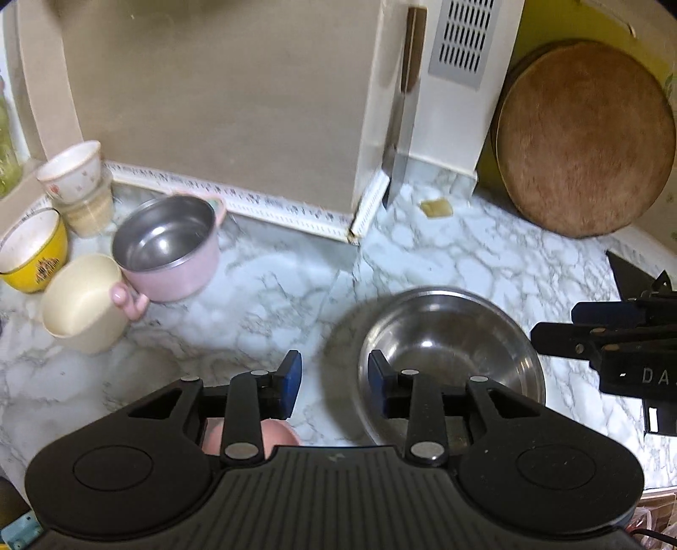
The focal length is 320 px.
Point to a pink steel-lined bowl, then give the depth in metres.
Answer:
(169, 249), 0.351 metres

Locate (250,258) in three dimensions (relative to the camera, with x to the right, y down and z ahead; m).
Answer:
(-0.104, -0.027, 0.383)

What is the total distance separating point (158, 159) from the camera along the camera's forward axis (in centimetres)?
36.2

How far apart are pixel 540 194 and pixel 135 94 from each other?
635mm

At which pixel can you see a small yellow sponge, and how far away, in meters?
(436, 208), 0.478 meters

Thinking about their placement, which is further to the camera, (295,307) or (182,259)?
(295,307)

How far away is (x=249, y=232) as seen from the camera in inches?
15.09

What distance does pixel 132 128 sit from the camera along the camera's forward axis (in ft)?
1.091

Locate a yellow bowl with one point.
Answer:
[31,254]

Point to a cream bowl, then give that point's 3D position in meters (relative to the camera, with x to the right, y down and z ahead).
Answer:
[82,302], at (-0.312, 0.027, 0.300)

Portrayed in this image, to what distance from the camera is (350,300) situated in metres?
0.356

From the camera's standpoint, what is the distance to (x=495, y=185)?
0.555 meters

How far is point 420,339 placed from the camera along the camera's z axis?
0.310m

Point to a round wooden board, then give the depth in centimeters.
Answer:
(584, 139), 34.6 centimeters

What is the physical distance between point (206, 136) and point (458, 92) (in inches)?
14.28

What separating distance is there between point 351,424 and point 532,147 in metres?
0.466

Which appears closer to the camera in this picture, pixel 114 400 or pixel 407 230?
pixel 114 400

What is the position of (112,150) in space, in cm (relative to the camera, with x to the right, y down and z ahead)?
(-34.7, -20.3, 37.5)

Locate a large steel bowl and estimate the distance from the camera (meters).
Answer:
(448, 338), 0.309 meters

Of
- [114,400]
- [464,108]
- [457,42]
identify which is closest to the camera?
[114,400]

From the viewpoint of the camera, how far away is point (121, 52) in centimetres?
24.4

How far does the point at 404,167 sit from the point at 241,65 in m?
0.324

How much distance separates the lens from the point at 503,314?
0.281 metres
